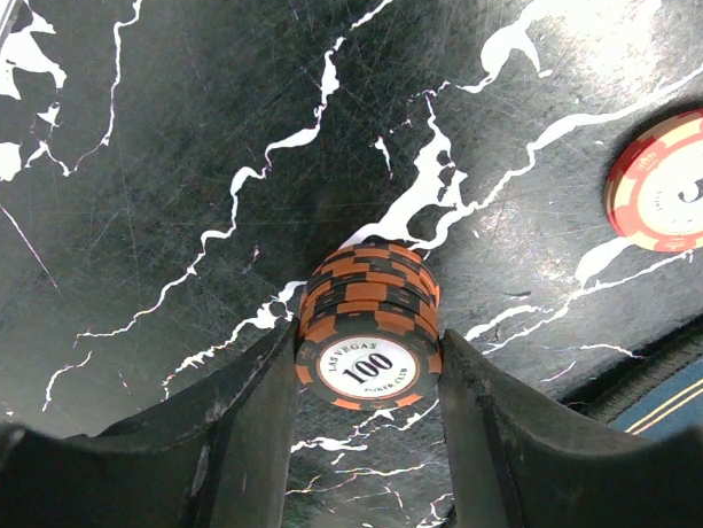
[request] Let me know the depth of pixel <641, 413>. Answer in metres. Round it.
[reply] Estimated at 0.17 m.
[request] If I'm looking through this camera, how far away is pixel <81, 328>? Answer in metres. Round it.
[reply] Close to 0.18 m.
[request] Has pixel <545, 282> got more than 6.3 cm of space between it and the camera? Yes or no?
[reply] Yes
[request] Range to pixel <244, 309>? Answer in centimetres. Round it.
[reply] Looks like 16 cm.
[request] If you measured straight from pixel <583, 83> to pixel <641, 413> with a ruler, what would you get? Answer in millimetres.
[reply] Looks like 127 mm.
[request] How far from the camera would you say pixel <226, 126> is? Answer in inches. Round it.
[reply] Its depth is about 5 in.
